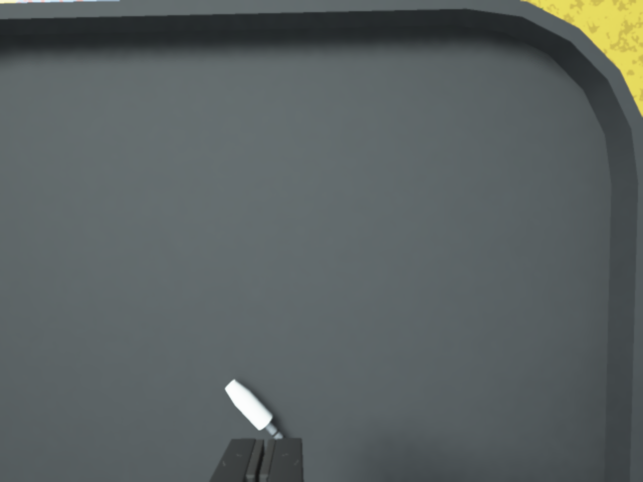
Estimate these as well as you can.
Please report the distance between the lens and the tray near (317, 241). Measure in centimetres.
That's 19.0 cm.

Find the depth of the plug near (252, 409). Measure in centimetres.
Its depth is about 18.7 cm.

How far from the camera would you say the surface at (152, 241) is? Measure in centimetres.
Roughly 18.9 cm from the viewpoint.

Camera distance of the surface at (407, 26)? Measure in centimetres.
The depth is 18.3 cm.

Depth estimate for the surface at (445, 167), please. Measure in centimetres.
I'd estimate 18.8 cm.

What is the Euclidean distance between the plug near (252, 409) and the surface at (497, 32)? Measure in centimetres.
Roughly 17.3 cm.

